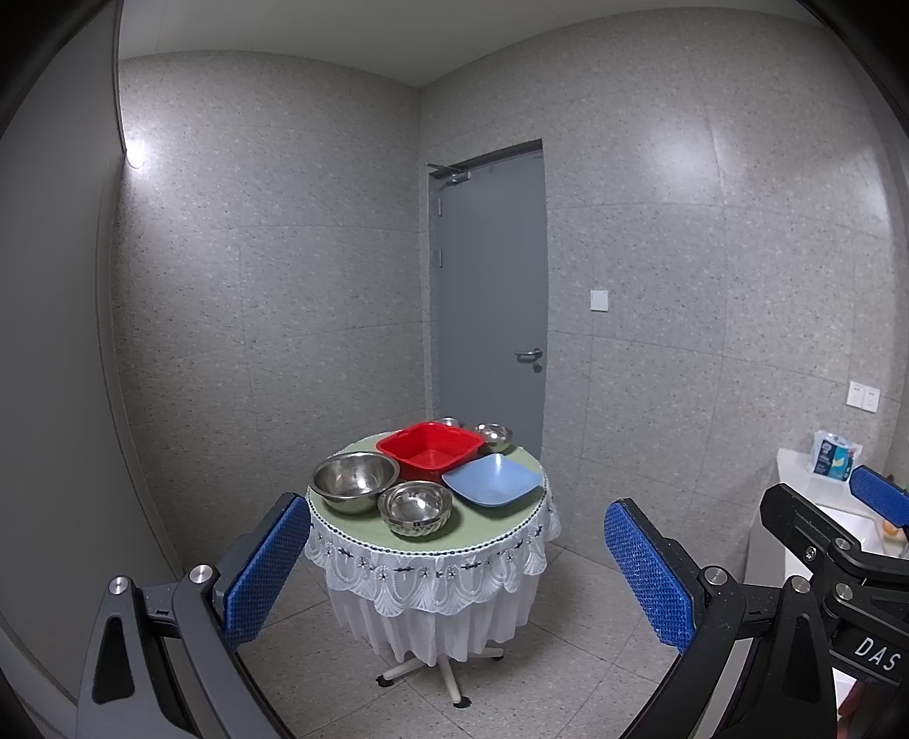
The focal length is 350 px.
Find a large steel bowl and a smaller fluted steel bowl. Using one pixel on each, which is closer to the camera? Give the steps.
Large steel bowl: at (352, 482), depth ≈ 77.1 cm
Smaller fluted steel bowl: at (414, 506), depth ≈ 65.9 cm
Comparison: 65.9 < 77.1
Closer to the camera: smaller fluted steel bowl
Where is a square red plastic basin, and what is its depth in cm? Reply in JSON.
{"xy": [429, 449], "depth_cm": 96.3}
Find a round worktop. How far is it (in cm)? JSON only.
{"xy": [500, 526], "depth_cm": 65.8}
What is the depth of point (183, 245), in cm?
113.3
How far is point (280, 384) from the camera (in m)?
1.65
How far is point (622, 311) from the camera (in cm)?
130.6
